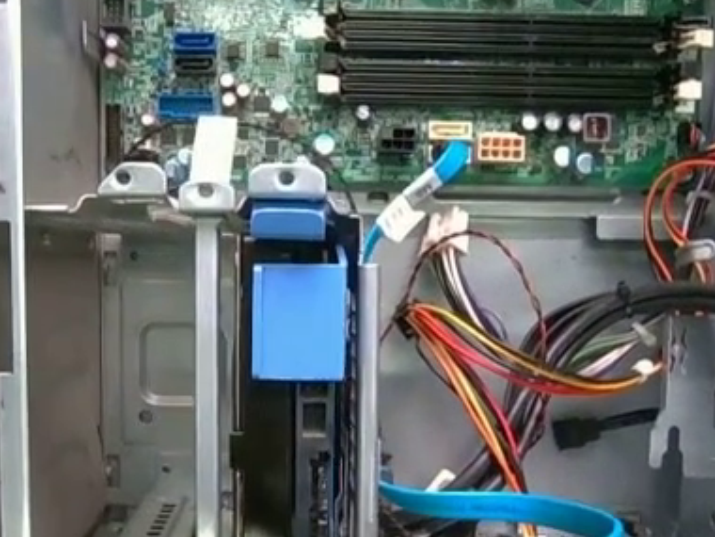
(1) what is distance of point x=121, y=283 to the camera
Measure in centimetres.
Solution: The depth is 31.5cm.
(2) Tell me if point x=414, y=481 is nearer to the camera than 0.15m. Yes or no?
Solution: No.
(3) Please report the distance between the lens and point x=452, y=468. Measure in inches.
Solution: Depth: 12.9in.
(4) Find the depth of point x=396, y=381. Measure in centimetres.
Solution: Depth: 32.4cm.
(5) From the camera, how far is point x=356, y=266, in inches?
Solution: 7.1in or so.
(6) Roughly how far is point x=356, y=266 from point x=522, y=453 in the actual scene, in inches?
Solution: About 4.8in.
